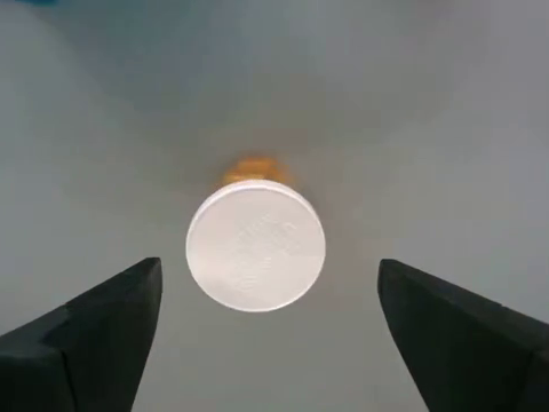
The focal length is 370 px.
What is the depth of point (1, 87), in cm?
17.1
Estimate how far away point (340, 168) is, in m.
0.180
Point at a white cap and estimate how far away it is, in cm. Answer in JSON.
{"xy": [255, 247], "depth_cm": 11.2}
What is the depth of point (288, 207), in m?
0.108
